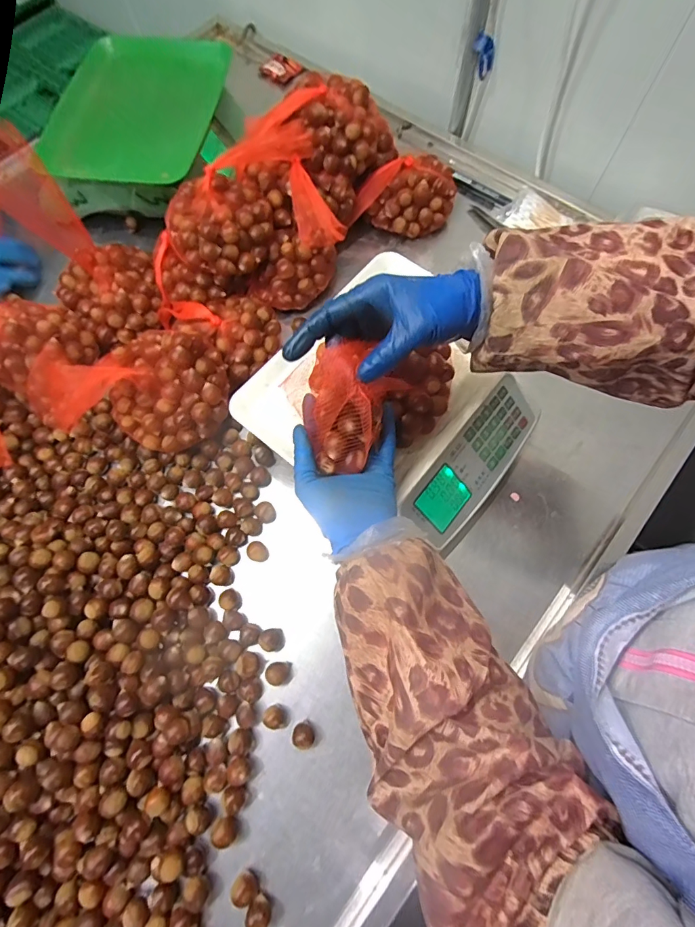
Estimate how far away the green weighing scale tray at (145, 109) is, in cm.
61.5
